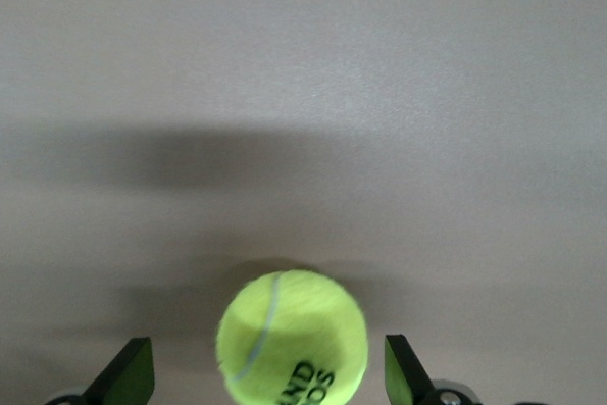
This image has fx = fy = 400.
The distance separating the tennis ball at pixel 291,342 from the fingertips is 1.3 centimetres.
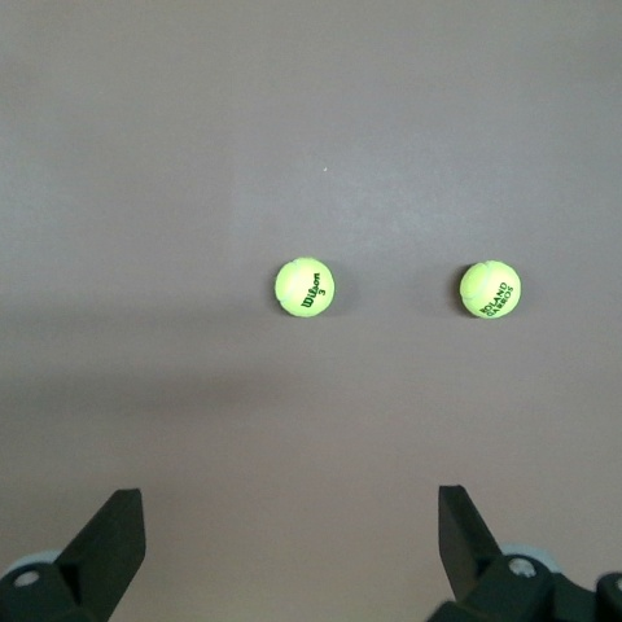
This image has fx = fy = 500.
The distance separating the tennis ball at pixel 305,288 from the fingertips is 39.1 centimetres.
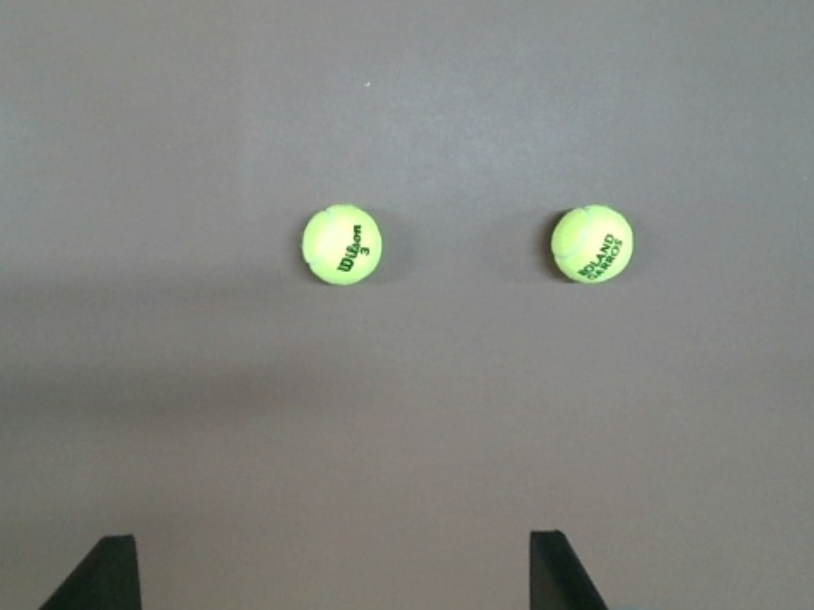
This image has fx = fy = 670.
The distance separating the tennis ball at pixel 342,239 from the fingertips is 38.7 centimetres.
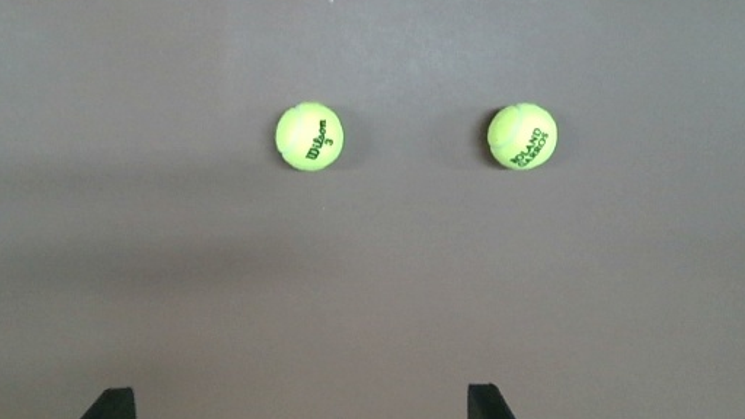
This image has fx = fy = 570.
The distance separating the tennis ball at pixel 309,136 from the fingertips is 38.6 centimetres.
